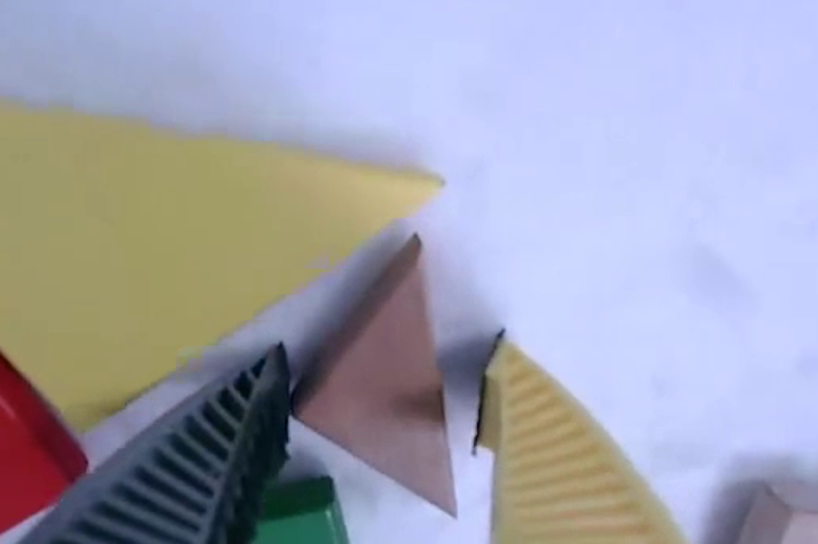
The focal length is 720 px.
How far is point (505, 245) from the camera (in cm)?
11.5
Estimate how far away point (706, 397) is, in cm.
12.4
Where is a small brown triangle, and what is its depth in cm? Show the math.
Pixel: (386, 396)
Edge pixels: (295, 390), (440, 374)
Apparent size = √((440 - 295)² + (390 - 374)²) = 146 px
Actual size ≈ 2.3 cm
Depth = focal length × actual size / apparent size = 720 × 2.3 / 146 = 11.3 cm
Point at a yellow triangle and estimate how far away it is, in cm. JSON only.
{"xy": [108, 245], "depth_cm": 10.4}
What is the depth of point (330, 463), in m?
0.125
